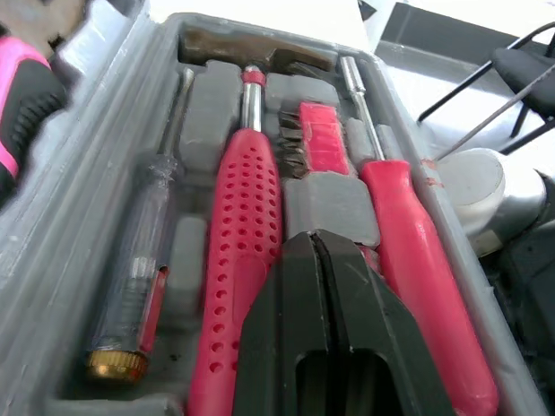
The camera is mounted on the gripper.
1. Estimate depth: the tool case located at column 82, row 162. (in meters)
Depth: 0.098 m.
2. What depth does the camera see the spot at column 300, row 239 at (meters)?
Its depth is about 0.086 m.
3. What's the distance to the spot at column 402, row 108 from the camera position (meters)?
Its depth is about 0.167 m.
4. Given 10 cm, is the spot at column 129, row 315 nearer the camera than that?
yep
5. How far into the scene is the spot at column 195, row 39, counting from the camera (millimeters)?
I'd say 169 mm.
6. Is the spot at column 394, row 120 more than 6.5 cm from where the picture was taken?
yep
